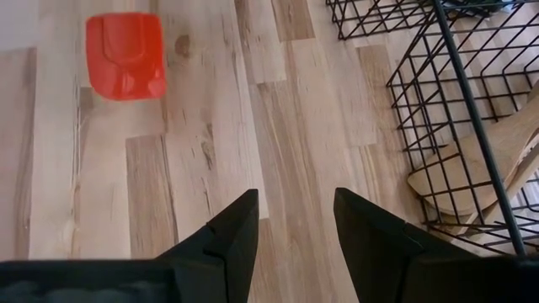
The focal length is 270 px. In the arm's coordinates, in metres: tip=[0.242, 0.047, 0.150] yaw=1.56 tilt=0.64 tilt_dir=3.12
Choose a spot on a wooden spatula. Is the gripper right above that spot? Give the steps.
Wooden spatula: at (509, 134)
Spot straight below the gripper: (284, 217)
Error right in the picture ≈ 0.212 m
Error up in the picture ≈ 0.075 m
Picture right, in the arm's axes = (cos(yaw), sin(yaw)) = (cos(1.56), sin(1.56)) = (0.011, 1.000)
Picture up, in the arm's axes = (-sin(yaw), cos(yaw)) = (-1.000, 0.011)
Move = error right × picture right + error up × picture up = 0.212 × (0.011, 1.000) + 0.075 × (-1.000, 0.011) = (-0.073, 0.213) m
Goal = tip + move = (0.242, 0.047) + (-0.073, 0.213) = (0.169, 0.260) m
Length of the move = √((-0.073)² + 0.213²) = 0.225 m
Lined up (within 0.02 m)? 0.225 ≥ 0.02, so no
